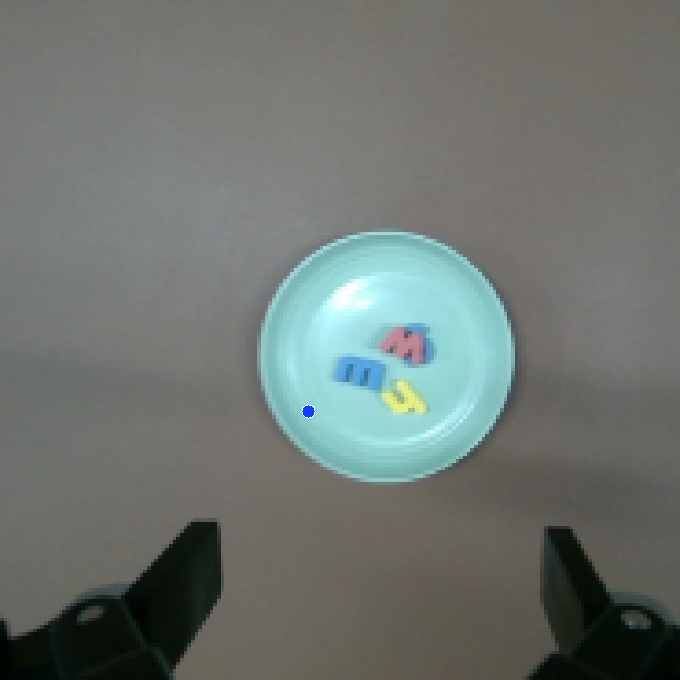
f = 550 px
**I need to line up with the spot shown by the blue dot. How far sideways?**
0.080 m left.

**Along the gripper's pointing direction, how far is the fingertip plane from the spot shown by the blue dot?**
About 0.291 m.

